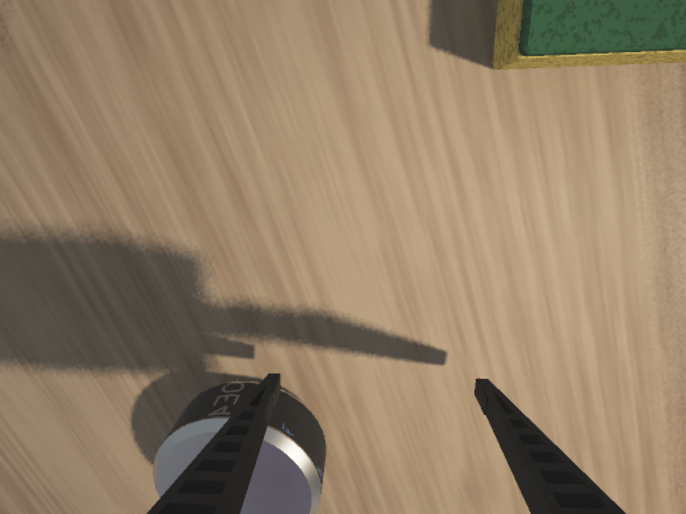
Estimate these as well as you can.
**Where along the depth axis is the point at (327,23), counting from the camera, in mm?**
Roughly 145 millimeters

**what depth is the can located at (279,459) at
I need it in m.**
Roughly 0.172 meters

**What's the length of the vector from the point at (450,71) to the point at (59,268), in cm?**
Roughly 20.6 centimeters

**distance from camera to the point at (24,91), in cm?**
Roughly 16.0 centimeters

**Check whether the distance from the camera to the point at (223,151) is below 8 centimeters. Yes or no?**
No

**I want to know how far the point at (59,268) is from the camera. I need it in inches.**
Roughly 7.3 inches

